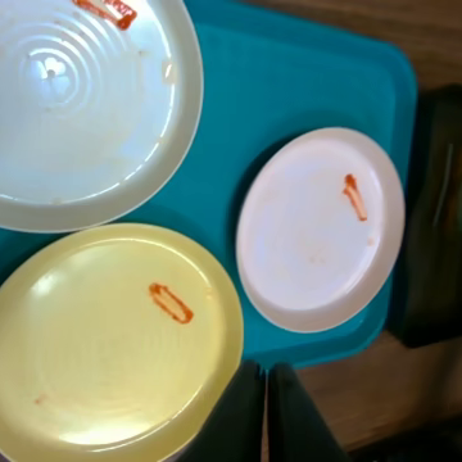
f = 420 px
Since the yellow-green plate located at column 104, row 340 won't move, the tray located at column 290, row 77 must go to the left in the image to meet it.
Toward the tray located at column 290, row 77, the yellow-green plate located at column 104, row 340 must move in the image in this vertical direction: up.
